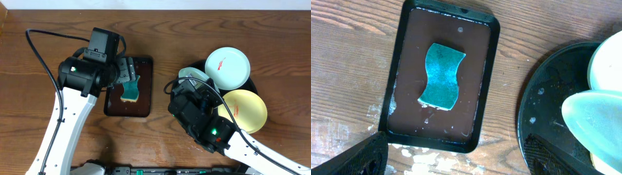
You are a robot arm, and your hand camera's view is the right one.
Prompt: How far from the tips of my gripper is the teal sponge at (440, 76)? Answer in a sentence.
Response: From the end effector fingertips to the teal sponge at (440, 76) it is 25 cm.

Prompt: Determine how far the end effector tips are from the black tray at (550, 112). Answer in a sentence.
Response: Measured from the fingertips, the black tray at (550, 112) is 36 cm away.

